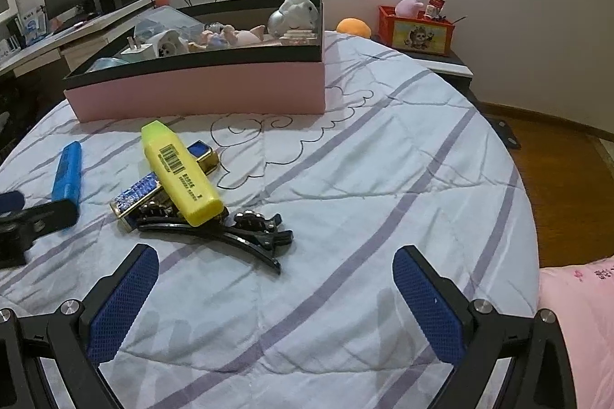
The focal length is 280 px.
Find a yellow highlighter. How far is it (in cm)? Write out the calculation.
Pixel: (174, 165)
Endpoints: (161, 184), (196, 160)
Size in pixels = sqrt((196 - 161)^2 + (184 - 160)^2) = 42 px
Physical size ≈ 2.4 cm
Depth = focal length * physical size / size in pixels = 280 * 2.4 / 42 = 16.0 cm
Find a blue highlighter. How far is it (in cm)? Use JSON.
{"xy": [66, 187], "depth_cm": 16.5}
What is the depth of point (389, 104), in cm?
21.9
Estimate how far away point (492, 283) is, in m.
0.101
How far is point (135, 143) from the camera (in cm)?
21.8
